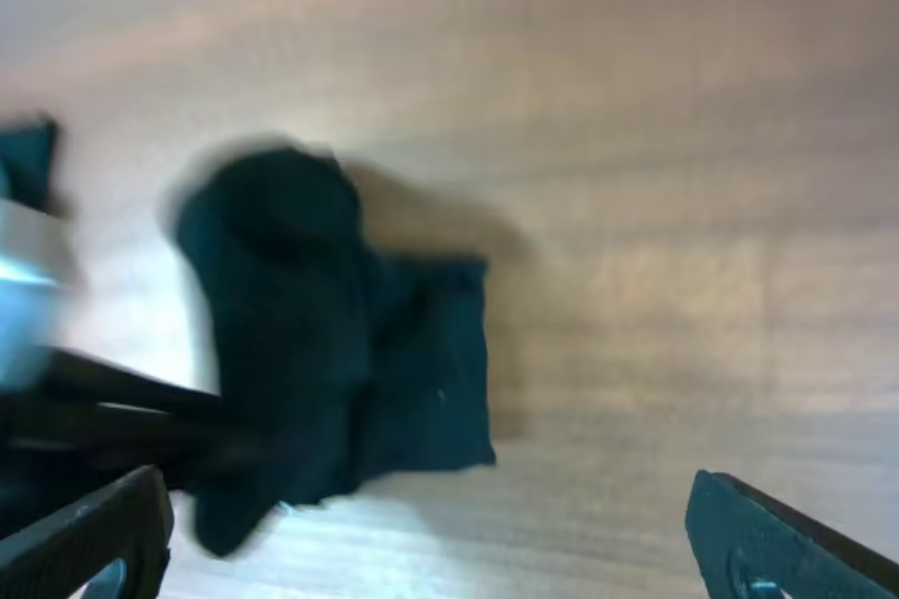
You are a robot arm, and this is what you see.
Before grasping the fabric @ (352, 343), does the gripper need to go left?
yep
Camera distance of the fabric @ (352, 343)? I need it in inches.
It's 12.1 inches away.
